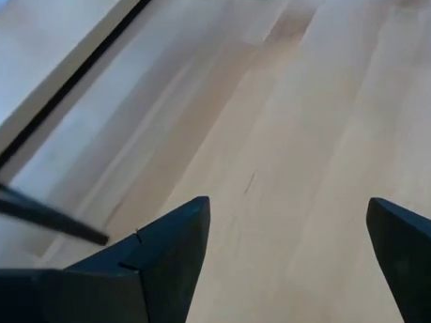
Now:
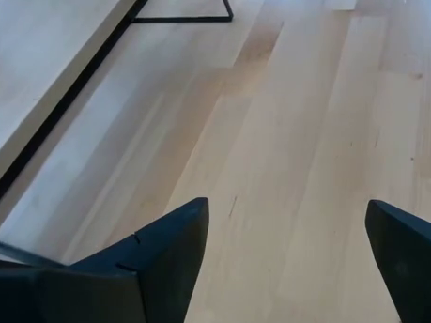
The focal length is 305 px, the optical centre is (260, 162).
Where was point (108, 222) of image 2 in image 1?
[123, 183]
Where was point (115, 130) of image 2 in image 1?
[137, 93]
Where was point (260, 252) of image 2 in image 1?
[273, 231]
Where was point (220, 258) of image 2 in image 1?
[232, 233]
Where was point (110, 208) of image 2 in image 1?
[126, 171]
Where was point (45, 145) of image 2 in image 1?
[66, 100]
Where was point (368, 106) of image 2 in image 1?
[399, 100]
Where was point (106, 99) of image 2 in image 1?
[131, 62]
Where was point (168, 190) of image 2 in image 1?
[186, 159]
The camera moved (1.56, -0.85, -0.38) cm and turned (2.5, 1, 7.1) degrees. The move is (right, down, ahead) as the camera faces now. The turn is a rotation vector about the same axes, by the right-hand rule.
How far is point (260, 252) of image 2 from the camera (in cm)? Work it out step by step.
In image 1: (273, 231)
Lens distortion: small
With the camera's turn undone = (273, 231) rotated by (-2.5, -1, -7.1) degrees = (277, 243)
Shift in x = 277 - 260 = 17 px
Pixels from centre = 277 - 260 = 17 px
Depth = (focal length * move right - pixels from centre * move ahead) / shift = (305 * 1.56 - 17 * (-0.38)) / 17 = (475.8 - (-6.46)) / 17 = 482.26 / 17 = 28.4 cm
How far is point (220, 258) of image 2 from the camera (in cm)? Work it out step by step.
In image 1: (232, 233)
Lens distortion: small
With the camera's turn undone = (232, 233) rotated by (-2.5, -1, -7.1) degrees = (236, 251)
Shift in x = 236 - 220 = 16 px
Pixels from centre = 236 - 260 = -24 px
Depth = (focal length * move right - pixels from centre * move ahead) / shift = (305 * 1.56 - (-24) * (-0.38)) / 16 = (475.8 - 9.12) / 16 = 466.68 / 16 = 29.2 cm
